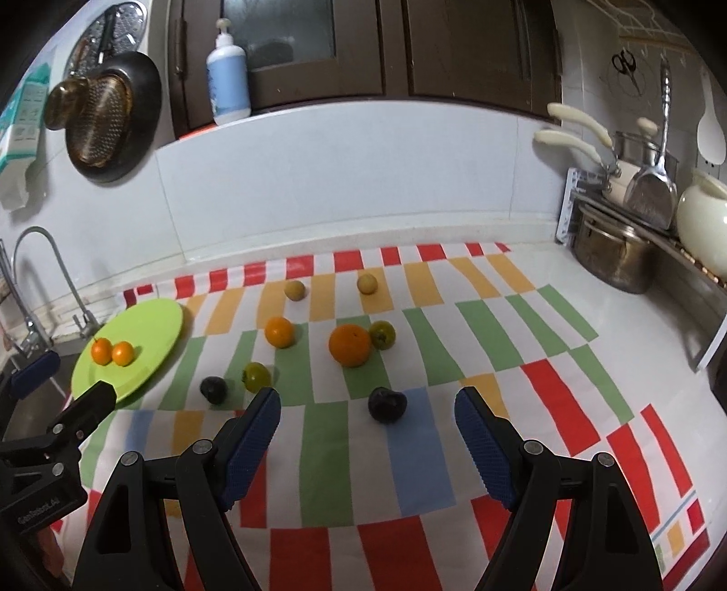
true distance the green plate at (150, 325) to the larger orange at (349, 343): 319 mm
more remote of the green plate and the larger orange at (349, 343): the green plate
the larger orange at (349, 343)_width: 39 mm
the dark fruit at (387, 405) width across: 29 mm
